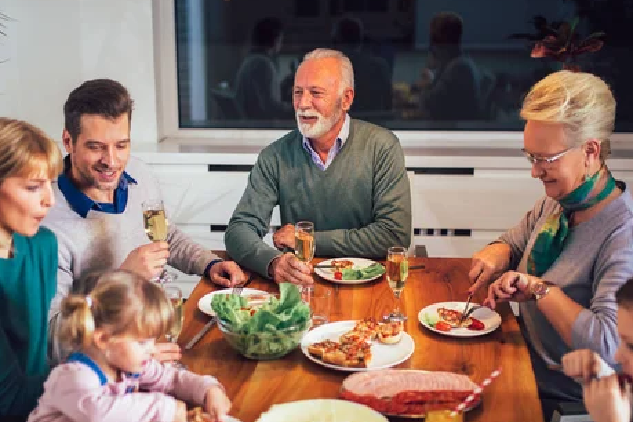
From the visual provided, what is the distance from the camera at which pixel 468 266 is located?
8.57 ft

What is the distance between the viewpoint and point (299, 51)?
4241 millimetres

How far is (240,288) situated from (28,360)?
639 mm

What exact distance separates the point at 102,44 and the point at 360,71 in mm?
1278

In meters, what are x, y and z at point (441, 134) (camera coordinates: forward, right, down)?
(4.27, 0.64, -0.39)

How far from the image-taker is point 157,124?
411 centimetres

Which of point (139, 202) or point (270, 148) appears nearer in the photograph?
point (139, 202)

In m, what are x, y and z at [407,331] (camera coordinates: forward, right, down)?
(2.05, 0.23, 0.30)

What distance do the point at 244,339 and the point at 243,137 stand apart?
8.61 feet

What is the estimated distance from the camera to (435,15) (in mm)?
4178

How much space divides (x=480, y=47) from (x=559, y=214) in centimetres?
219

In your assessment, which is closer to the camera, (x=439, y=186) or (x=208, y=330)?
(x=208, y=330)

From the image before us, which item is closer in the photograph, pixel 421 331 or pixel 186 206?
pixel 421 331

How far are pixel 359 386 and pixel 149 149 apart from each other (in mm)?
2481

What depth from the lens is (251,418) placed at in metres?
1.59

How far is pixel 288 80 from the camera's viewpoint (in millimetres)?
4287

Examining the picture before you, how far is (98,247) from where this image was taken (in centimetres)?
227

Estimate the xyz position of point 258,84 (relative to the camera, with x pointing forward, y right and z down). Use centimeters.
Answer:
(431, -30, -65)

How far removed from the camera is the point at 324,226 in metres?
2.99

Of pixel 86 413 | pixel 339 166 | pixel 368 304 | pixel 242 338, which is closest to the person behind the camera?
pixel 86 413

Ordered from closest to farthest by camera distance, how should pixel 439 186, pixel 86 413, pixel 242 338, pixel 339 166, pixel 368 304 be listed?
pixel 86 413 → pixel 242 338 → pixel 368 304 → pixel 339 166 → pixel 439 186

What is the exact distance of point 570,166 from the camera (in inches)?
83.2

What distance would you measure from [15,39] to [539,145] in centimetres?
276
